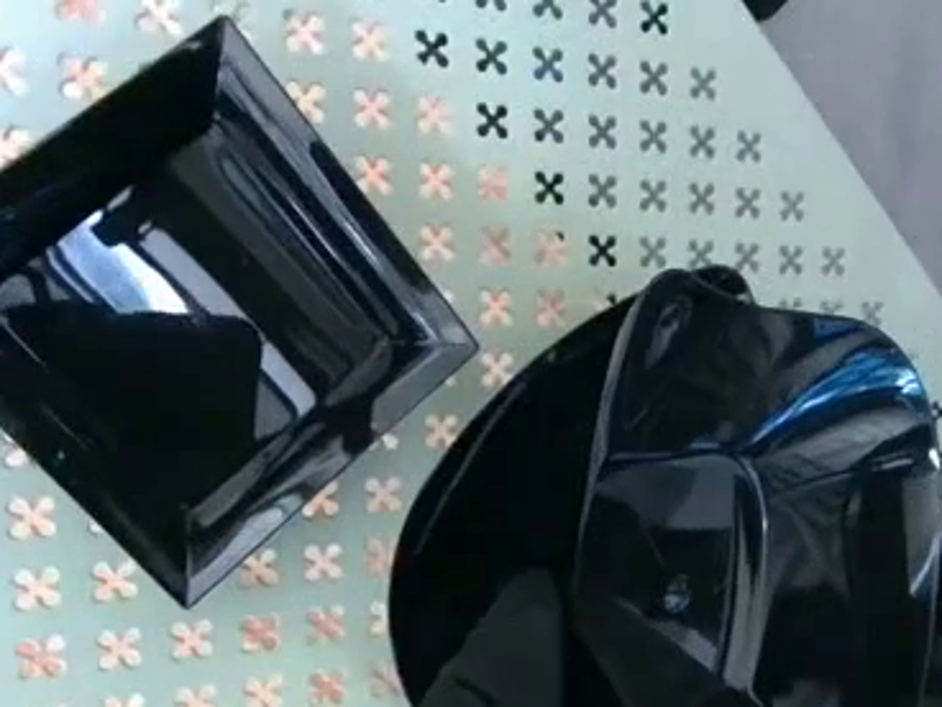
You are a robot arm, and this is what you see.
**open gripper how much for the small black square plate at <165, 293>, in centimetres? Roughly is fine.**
6

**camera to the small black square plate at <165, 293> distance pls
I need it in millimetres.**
124

